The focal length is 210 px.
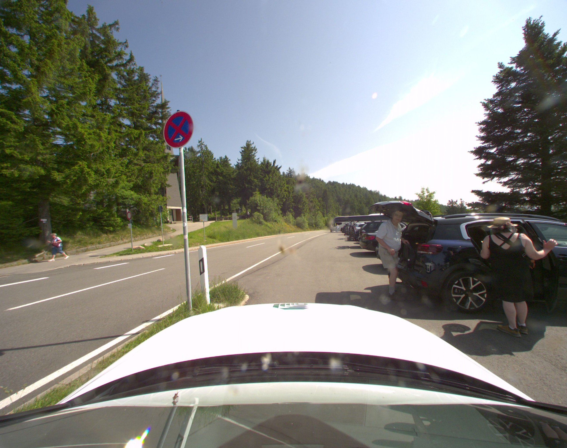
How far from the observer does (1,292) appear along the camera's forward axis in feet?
18.2

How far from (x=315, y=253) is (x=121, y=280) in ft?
25.7

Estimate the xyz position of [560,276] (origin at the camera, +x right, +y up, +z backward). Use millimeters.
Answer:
(4382, -855, -3408)

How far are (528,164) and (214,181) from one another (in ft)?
198

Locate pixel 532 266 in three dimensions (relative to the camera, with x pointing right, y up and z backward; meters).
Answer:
(3.45, -0.60, -2.98)

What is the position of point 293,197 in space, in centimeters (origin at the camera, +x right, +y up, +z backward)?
(238, 923, -7835)

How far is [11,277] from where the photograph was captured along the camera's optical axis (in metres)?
8.64

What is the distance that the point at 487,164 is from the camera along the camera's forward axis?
39.7 ft

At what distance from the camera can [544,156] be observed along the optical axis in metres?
9.64

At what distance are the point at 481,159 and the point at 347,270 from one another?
12757 mm

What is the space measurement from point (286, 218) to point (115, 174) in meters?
49.9

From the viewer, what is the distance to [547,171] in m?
10.0

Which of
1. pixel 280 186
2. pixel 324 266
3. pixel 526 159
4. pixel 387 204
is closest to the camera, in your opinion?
pixel 387 204

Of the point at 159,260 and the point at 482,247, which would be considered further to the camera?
the point at 159,260

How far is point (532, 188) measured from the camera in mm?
9960

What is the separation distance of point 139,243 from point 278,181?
4041cm

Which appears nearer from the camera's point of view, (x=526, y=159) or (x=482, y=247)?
(x=482, y=247)

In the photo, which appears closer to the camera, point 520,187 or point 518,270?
point 518,270

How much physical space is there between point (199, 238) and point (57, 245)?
34.0ft

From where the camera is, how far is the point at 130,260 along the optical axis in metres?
11.7

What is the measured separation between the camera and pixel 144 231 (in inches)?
886

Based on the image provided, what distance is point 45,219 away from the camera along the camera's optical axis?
46.7 feet

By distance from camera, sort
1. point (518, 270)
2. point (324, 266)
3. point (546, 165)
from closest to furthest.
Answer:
point (518, 270) < point (324, 266) < point (546, 165)
